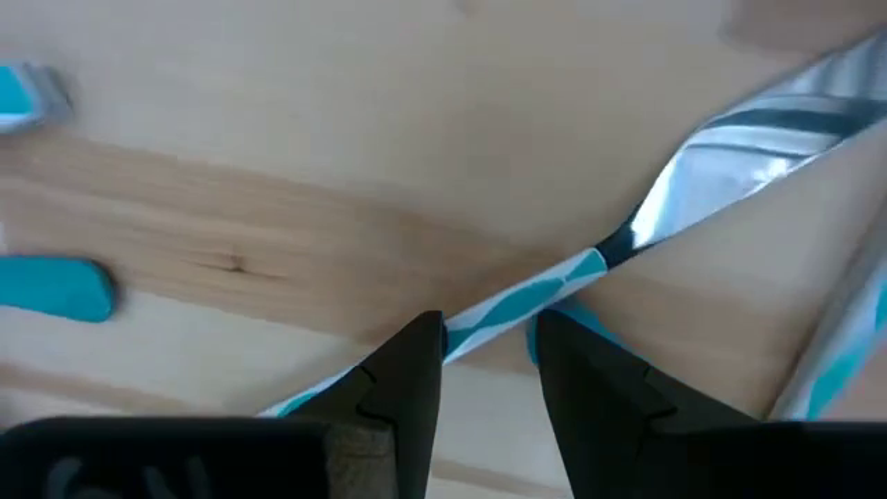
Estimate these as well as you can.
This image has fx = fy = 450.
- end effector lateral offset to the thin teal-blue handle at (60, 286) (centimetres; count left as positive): 11
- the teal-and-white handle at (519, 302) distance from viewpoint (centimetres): 10
